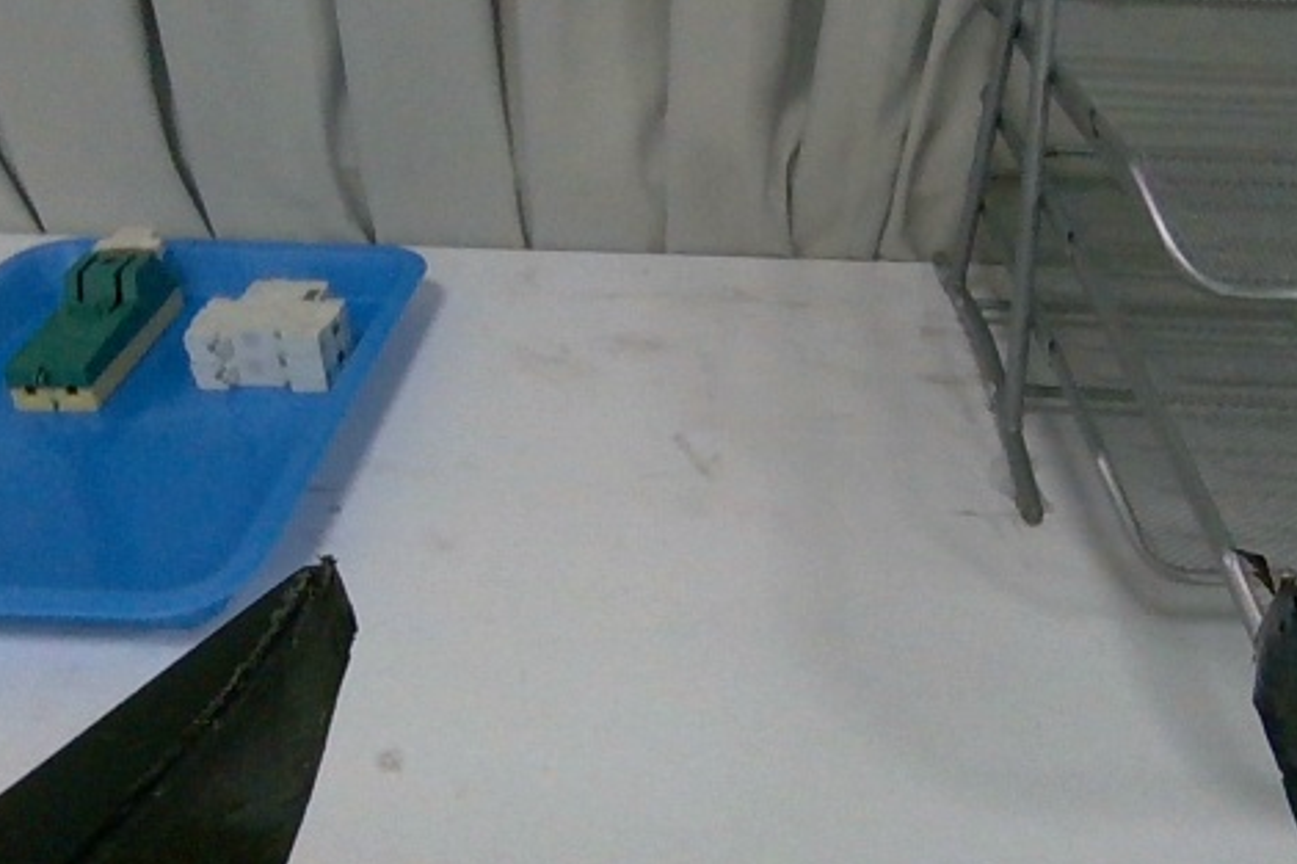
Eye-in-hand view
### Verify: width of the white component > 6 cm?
yes

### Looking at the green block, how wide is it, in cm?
5.4 cm

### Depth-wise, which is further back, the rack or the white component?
the white component

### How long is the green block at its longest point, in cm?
12.2 cm

